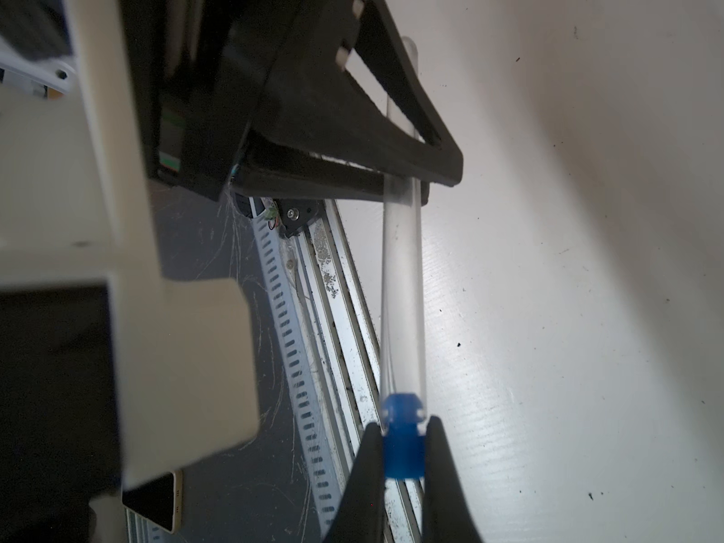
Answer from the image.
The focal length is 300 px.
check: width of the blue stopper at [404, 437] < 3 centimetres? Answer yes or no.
yes

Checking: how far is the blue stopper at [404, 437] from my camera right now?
~88 millimetres

